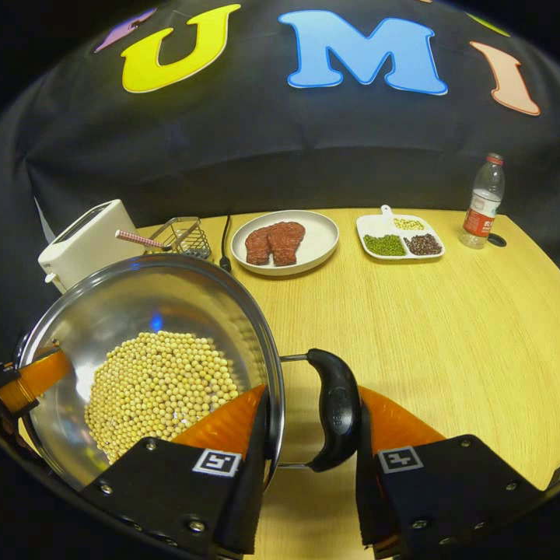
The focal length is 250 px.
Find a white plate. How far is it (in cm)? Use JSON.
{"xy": [317, 246], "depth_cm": 47.0}
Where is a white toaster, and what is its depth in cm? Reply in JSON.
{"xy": [103, 247], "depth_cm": 36.0}
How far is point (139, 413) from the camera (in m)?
0.15
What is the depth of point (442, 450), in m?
0.06
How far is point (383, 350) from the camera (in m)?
0.30
